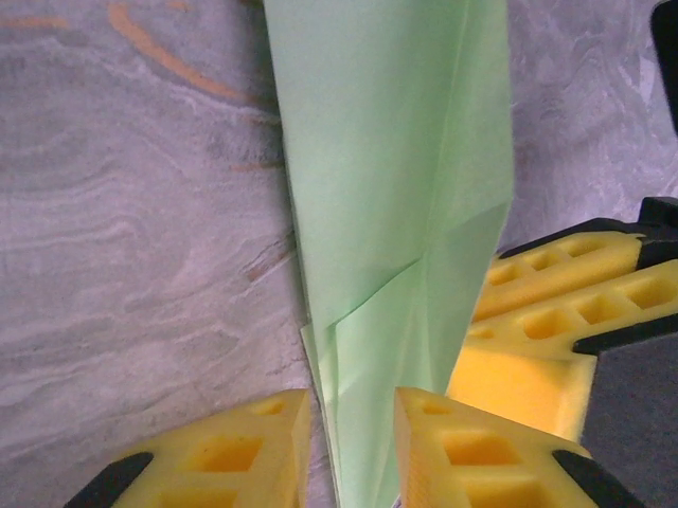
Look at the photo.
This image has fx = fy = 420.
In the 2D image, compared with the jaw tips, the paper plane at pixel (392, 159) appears higher.
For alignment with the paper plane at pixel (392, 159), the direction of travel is right.
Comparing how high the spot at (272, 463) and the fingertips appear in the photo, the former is lower.
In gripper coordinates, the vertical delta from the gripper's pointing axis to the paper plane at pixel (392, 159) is 4.8 cm up.
